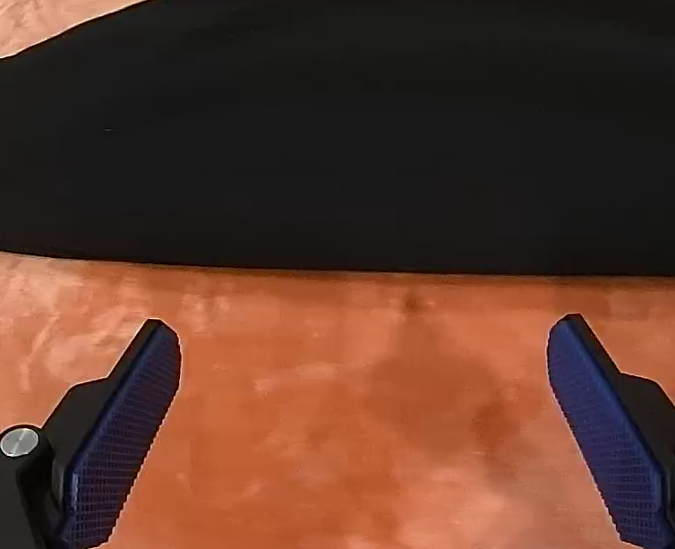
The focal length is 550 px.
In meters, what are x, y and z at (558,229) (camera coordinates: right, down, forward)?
(0.096, -0.017, 0.229)

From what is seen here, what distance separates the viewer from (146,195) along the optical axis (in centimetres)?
29.6

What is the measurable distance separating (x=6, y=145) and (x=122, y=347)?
0.635ft

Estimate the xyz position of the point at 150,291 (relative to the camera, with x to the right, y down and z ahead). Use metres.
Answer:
(-0.099, 0.011, 0.285)

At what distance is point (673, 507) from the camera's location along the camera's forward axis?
0.219 feet

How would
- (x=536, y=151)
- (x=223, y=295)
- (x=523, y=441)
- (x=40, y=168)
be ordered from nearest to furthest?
(x=523, y=441) → (x=536, y=151) → (x=223, y=295) → (x=40, y=168)

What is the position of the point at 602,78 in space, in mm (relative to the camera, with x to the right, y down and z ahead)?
(132, -94, 241)

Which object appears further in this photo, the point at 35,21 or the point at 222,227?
the point at 35,21

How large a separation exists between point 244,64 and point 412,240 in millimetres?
150

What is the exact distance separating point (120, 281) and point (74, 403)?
0.706 ft

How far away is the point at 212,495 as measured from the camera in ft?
0.777

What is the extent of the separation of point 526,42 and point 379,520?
0.788 feet

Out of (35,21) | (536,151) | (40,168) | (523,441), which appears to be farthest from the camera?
(35,21)

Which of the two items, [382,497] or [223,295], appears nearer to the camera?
[382,497]

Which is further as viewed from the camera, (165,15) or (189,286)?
(165,15)

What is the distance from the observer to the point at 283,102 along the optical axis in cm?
28.8

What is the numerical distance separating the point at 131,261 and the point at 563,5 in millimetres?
278

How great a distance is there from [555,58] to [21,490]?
27.9 cm

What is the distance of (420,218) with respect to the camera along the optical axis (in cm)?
24.8

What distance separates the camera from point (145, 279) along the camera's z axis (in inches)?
11.37

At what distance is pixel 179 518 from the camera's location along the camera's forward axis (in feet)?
0.776

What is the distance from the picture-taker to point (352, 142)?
0.269m

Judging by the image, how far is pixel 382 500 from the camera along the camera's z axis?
21.8 centimetres
